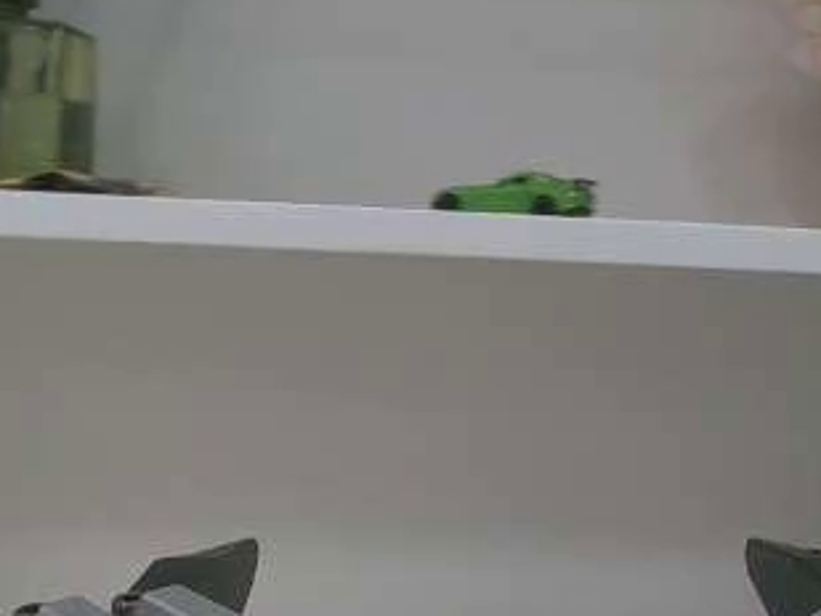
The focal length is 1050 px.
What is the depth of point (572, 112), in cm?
66.0
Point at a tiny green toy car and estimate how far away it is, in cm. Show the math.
Location: (527, 192)
Edges: (448, 189), (594, 197)
Size in pixels = sqrt((594 - 448)^2 + (197 - 189)^2) = 146 px
True size: about 7.3 cm
Depth = focal length * true size / size in pixels = 1050 * 7.3 / 146 = 52.5 cm
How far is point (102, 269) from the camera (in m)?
0.651
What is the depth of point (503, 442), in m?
0.673
